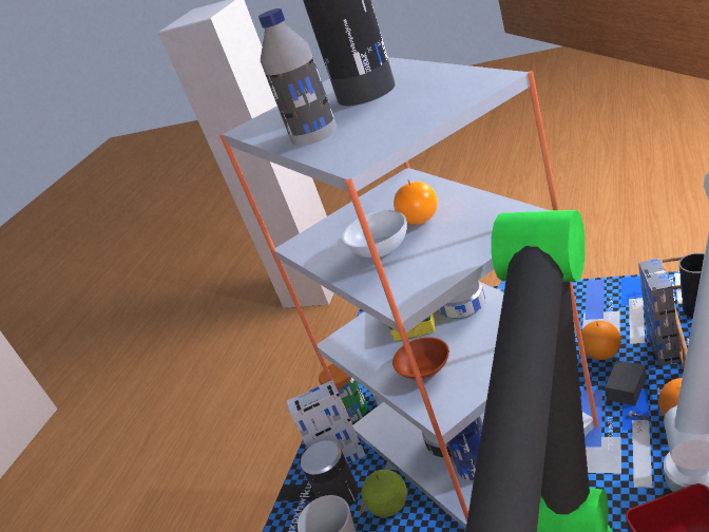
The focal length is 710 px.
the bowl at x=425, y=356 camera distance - 1.2 m
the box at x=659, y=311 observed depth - 1.2 m
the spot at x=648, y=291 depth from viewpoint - 1.2 m
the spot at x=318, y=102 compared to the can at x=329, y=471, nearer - the spot at x=318, y=102
